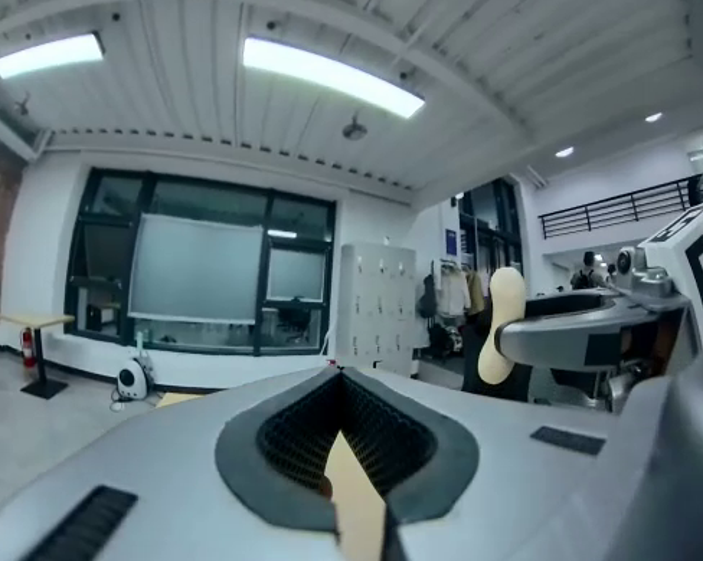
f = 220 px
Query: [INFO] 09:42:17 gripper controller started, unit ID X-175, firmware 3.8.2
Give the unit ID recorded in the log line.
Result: X-175
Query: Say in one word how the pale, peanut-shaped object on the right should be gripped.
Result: Gently
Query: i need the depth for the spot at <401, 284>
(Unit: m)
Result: 2.5
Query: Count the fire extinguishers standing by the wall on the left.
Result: One fire extinguisher
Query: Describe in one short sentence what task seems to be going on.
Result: A robot seems to be handling pale, flat objects with its grippers.
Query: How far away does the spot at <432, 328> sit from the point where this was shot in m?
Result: 3.2
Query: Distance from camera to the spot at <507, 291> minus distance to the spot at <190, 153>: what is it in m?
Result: -1.7
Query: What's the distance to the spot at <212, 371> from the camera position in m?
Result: 2.1
